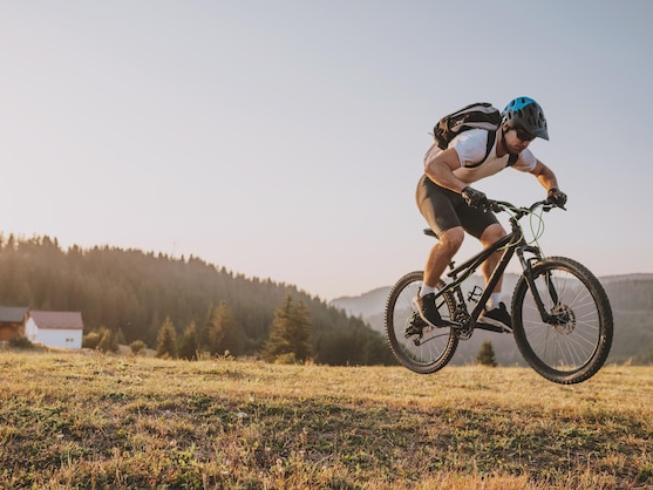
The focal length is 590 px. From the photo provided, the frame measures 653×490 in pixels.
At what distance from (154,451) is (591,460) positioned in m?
6.49

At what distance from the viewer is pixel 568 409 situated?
441 inches

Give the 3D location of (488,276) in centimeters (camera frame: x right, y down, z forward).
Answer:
(195, 38, 717)

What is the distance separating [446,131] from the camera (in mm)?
6628

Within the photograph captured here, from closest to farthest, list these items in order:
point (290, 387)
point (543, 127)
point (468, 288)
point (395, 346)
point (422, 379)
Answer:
point (543, 127) → point (468, 288) → point (395, 346) → point (290, 387) → point (422, 379)

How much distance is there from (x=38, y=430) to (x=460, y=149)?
6.78 metres

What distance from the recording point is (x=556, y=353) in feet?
19.7

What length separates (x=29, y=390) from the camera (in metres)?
9.93

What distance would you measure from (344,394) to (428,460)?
318 centimetres

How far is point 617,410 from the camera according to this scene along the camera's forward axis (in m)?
11.5

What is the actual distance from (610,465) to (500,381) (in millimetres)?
6757

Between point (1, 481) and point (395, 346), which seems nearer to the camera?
point (1, 481)

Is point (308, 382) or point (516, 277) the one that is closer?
point (516, 277)

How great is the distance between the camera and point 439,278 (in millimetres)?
7348

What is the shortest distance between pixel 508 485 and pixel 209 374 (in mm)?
8444

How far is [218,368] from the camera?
48.7 ft

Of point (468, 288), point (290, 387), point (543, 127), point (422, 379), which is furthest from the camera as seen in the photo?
point (422, 379)

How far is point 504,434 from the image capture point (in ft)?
32.2

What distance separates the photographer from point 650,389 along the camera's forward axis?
608 inches

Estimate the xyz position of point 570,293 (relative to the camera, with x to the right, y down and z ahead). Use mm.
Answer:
(2384, 476, 5820)

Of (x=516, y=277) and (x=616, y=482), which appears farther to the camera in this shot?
(x=616, y=482)

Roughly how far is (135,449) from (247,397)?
2846 millimetres

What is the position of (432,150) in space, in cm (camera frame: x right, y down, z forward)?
(127, -114, 715)
